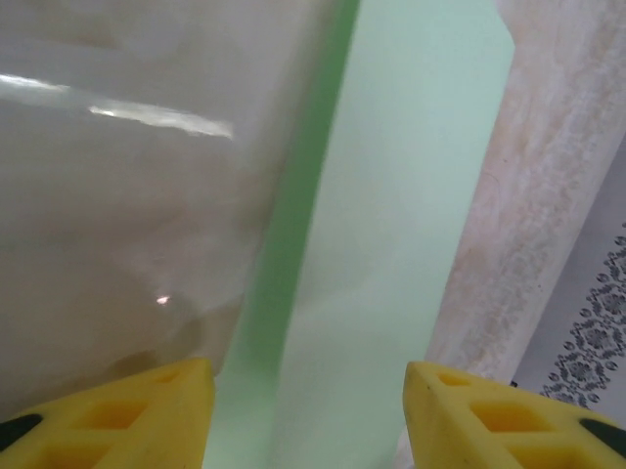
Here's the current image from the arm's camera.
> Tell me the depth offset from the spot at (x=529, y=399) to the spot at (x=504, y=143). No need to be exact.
The spot at (x=504, y=143) is 134 millimetres farther back.
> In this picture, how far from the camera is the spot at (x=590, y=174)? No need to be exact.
421 millimetres from the camera.
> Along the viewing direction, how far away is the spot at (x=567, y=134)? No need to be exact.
Somewhere near 293 millimetres.
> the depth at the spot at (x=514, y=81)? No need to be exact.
Roughly 184 millimetres.
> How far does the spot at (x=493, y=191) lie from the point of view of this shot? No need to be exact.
Depth: 219 millimetres.
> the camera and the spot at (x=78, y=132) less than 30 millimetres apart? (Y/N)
N
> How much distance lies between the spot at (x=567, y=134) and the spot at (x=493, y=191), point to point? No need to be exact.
Approximately 130 millimetres.
